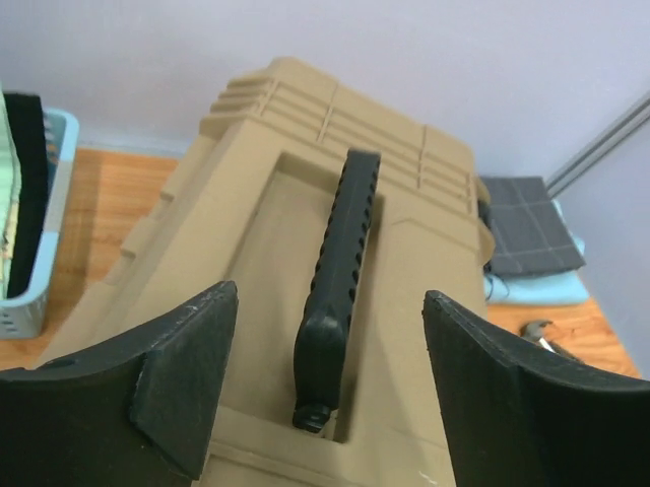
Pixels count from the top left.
Question: the spot at (x=63, y=250) further from lens than the spot at (x=52, y=217)
True or false?
Answer: True.

Question: What's the distance to the spot at (x=232, y=314) from the camera position?
Answer: Its depth is about 14.6 cm.

Question: Can you tell how far the spot at (x=352, y=436) is from the camera?
Answer: 17.1 cm or so.

Question: What's the distance from my viewpoint to the spot at (x=56, y=37)?
Answer: I'd say 38.7 cm.

Question: Camera distance of the spot at (x=561, y=171)?
Answer: Looks like 77.0 cm.

Question: Tell me the distance from the viewpoint to the spot at (x=624, y=185).
Answer: 68.4 cm from the camera.

Question: dist the spot at (x=63, y=250) to the spot at (x=352, y=436)?
Answer: I'd say 36.1 cm.

